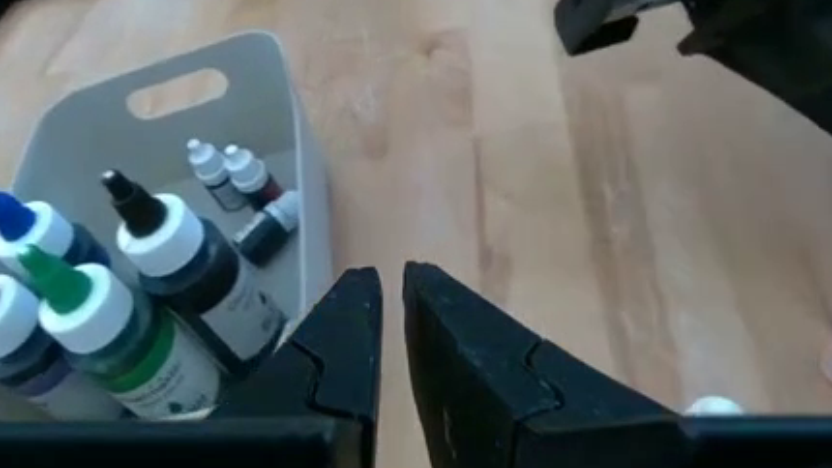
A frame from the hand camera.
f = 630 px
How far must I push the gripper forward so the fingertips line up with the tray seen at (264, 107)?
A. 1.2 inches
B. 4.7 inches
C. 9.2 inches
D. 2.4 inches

C.

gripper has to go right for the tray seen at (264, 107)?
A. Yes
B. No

B.

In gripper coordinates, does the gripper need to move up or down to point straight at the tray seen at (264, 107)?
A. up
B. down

B.

